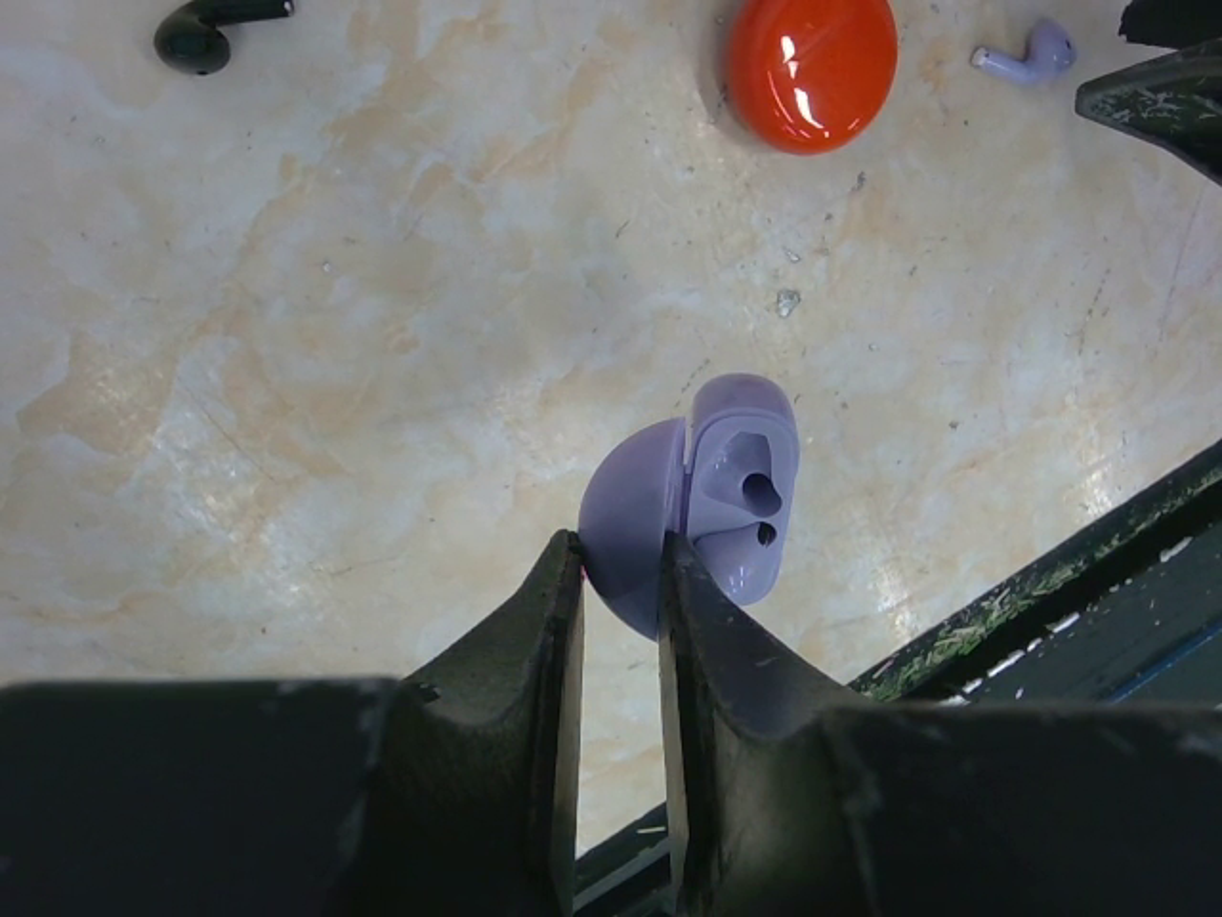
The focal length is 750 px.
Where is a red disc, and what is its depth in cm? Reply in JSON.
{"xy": [812, 62], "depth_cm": 20.0}
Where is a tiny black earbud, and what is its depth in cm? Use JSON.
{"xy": [188, 39], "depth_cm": 16.7}
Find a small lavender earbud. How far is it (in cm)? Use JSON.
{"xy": [1051, 46], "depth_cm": 23.4}
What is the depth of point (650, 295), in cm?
23.1
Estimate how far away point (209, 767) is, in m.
0.032
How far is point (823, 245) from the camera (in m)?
0.241
